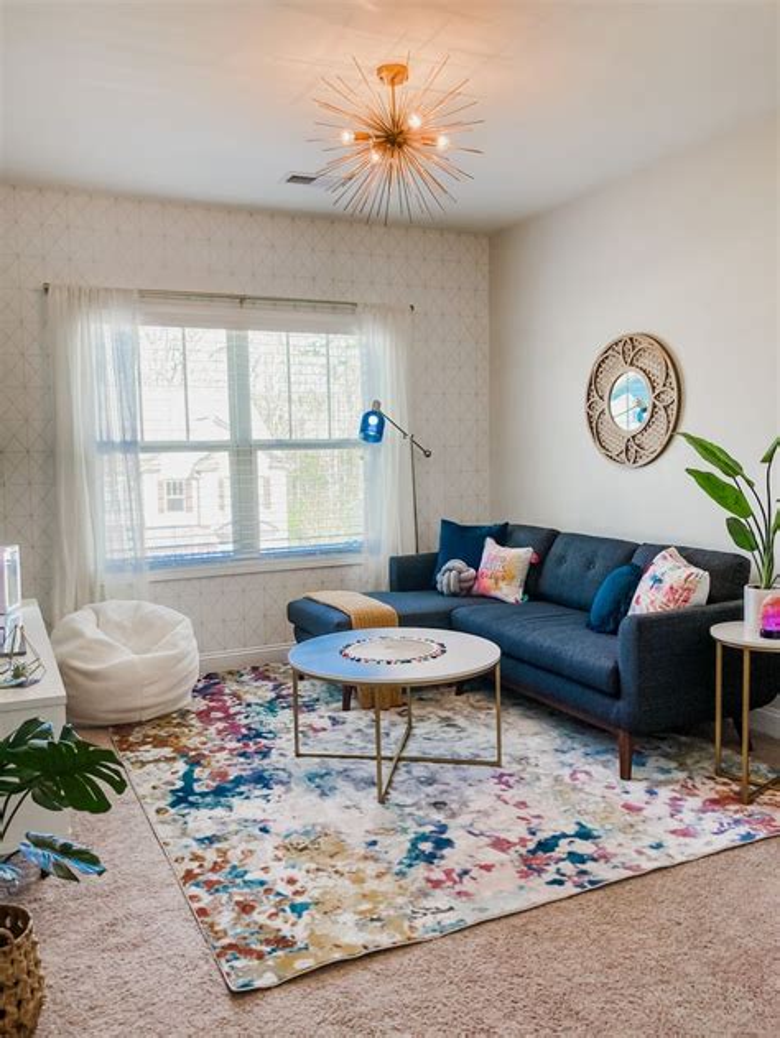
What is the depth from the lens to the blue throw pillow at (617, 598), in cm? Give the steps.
Edge pixels: (630, 562), (601, 633)
Actual span across the line of sight ≈ 35.0 cm
Span in pixels = √((630 − 601)² + (633 − 562)²) = 77 px
Focal length ≈ 840 px
Distance = focal length × actual span ÷ span in pixels = 840 × 35.0 ÷ 77 = 381.8 cm
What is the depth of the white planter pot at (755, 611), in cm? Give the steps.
Edge pixels: (759, 586), (759, 635)
Actual span across the line of sight ≈ 18.2 cm
Span in pixels = 635 − 586 = 49 px
Distance = focal length × actual span ÷ span in pixels = 840 × 18.2 ÷ 49 = 312.0 cm
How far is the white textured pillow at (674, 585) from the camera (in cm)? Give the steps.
Edge pixels: (634, 592), (709, 592)
Actual span across the line of sight ≈ 32.3 cm
Span in pixels = 709 − 634 = 75 px
Distance = focal length × actual span ÷ span in pixels = 840 × 32.3 ÷ 75 = 361.8 cm
